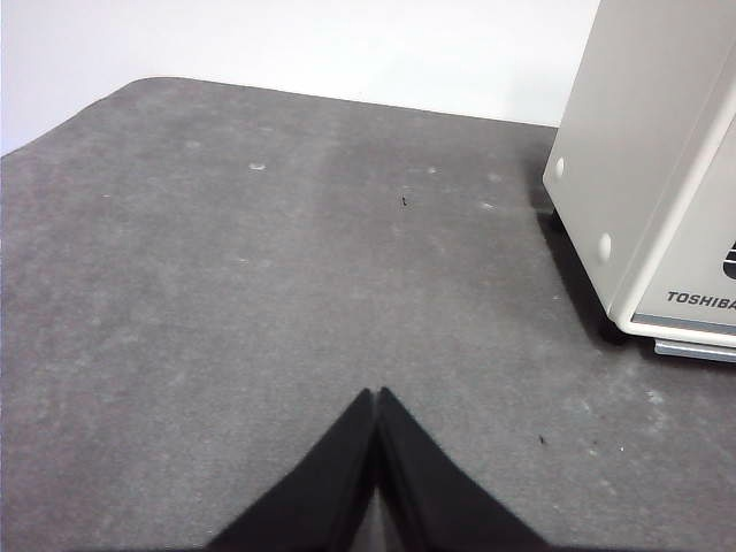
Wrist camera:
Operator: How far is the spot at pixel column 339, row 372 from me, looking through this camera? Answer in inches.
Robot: The spot at pixel column 339, row 372 sits about 11.4 inches away.
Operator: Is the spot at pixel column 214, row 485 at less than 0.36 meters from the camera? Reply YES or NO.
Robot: YES
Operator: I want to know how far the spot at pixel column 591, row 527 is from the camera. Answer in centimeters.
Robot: Its depth is about 23.2 centimeters.
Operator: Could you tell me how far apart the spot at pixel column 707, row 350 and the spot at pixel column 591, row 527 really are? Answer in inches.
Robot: Looks like 5.7 inches.
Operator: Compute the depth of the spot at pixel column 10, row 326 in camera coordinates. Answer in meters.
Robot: I'd estimate 0.292 meters.
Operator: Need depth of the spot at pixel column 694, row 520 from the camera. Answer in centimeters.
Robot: About 24.1 centimeters from the camera.
